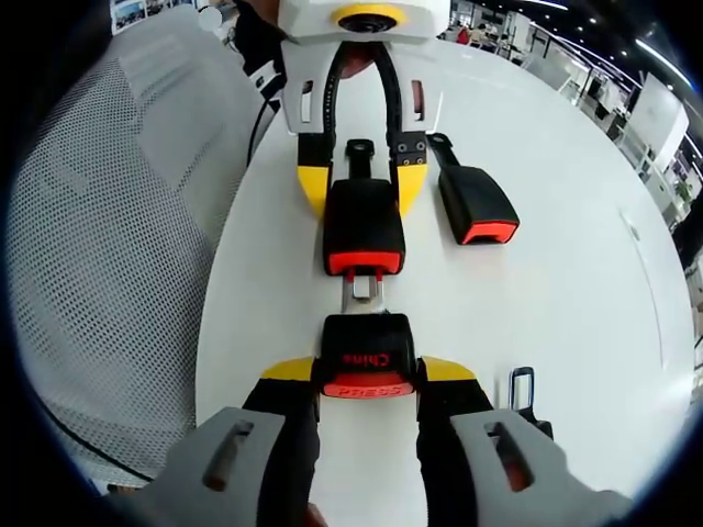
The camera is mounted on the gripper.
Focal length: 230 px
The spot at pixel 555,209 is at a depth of 193 millimetres.
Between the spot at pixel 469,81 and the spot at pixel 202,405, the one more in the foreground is the spot at pixel 202,405.
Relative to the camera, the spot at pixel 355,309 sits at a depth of 139 millimetres.
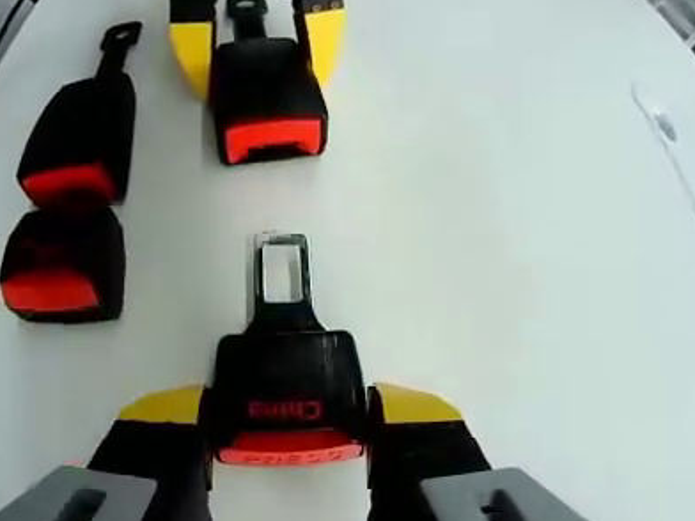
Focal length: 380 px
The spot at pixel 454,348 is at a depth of 149 millimetres.
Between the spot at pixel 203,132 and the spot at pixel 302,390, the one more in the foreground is the spot at pixel 302,390.
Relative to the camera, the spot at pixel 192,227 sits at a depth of 148 millimetres.
